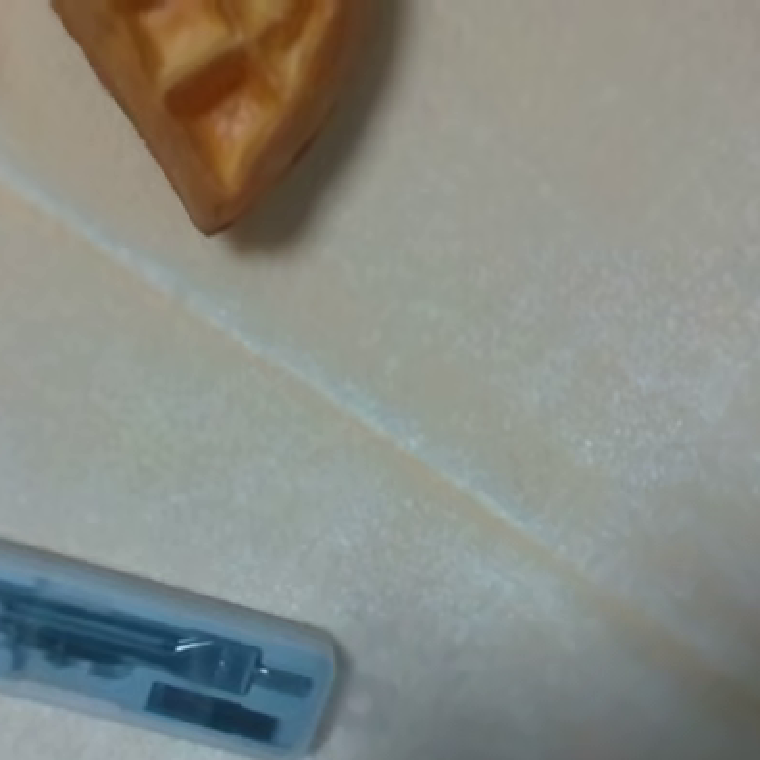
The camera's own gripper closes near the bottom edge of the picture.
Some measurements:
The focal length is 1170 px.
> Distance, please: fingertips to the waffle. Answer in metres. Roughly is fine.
0.16
